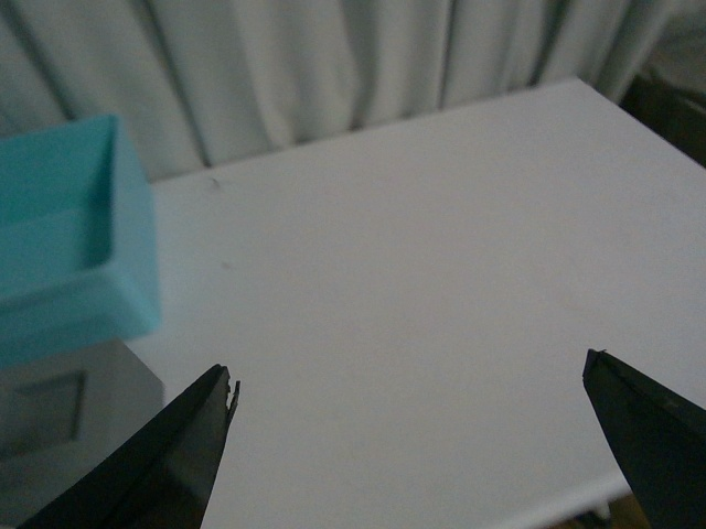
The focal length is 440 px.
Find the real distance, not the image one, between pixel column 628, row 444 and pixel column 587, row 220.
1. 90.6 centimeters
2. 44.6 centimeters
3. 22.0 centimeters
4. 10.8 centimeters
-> 2
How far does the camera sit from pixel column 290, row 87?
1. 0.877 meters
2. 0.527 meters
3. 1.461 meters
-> 2
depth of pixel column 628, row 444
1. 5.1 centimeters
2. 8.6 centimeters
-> 2
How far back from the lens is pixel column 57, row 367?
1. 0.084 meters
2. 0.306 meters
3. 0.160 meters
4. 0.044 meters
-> 2
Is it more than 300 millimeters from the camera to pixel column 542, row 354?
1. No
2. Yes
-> 2
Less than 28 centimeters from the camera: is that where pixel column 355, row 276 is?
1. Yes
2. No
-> 2
